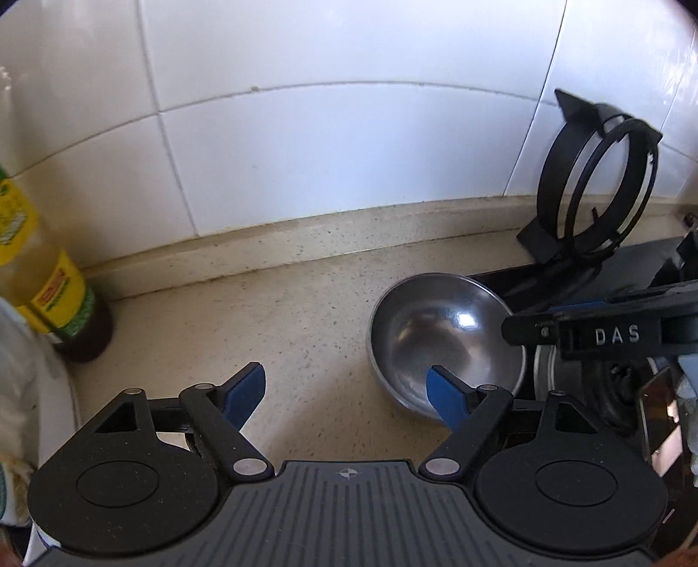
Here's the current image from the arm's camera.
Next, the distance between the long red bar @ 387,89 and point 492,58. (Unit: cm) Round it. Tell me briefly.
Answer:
I don't see a long red bar.
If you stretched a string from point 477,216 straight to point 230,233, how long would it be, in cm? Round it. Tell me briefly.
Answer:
About 25 centimeters apart.
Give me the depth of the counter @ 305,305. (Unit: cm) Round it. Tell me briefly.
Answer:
About 28 centimeters from the camera.
